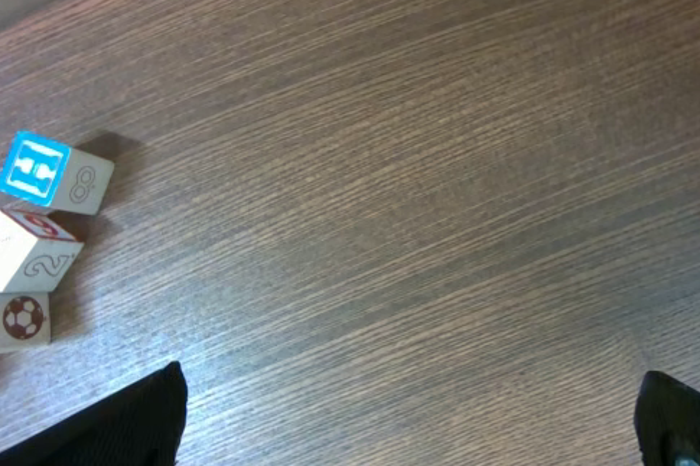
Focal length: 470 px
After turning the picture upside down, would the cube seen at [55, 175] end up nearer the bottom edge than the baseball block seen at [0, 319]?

yes

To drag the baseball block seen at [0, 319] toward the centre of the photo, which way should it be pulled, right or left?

right

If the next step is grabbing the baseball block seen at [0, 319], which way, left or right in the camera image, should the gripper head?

left

